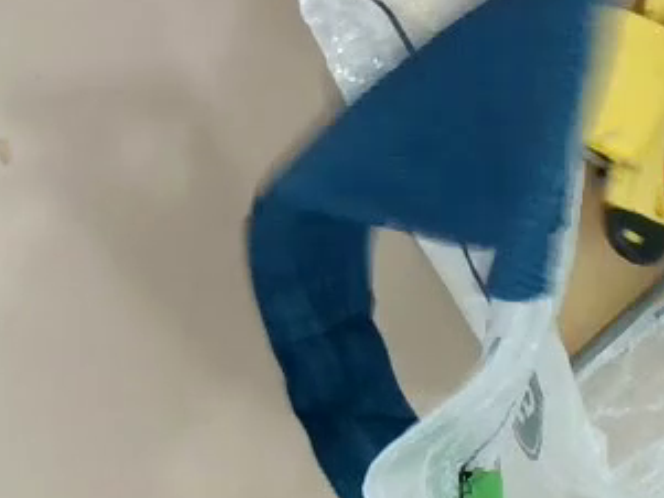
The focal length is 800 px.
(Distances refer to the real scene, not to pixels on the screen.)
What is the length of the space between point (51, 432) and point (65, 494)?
0.110ft

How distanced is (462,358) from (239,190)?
135 mm

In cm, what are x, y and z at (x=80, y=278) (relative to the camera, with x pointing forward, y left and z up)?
(36.2, 11.8, -1.3)

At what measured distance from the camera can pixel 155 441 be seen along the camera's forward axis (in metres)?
0.378

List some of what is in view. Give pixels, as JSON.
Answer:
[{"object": "handle", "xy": [444, 168]}]

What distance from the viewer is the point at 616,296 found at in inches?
14.82

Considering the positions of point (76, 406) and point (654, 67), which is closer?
point (654, 67)

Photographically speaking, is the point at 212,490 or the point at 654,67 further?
the point at 212,490

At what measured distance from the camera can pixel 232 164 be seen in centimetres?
36.0

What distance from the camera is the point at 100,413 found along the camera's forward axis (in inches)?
14.69

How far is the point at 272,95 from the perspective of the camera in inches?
14.07

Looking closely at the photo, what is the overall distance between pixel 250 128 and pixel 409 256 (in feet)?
0.312

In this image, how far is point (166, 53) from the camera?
349 millimetres

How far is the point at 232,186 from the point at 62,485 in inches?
6.80

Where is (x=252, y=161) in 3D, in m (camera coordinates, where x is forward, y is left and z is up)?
(0.361, 0.037, 0.039)

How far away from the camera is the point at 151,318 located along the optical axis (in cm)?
36.8

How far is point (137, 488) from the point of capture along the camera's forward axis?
0.381 m
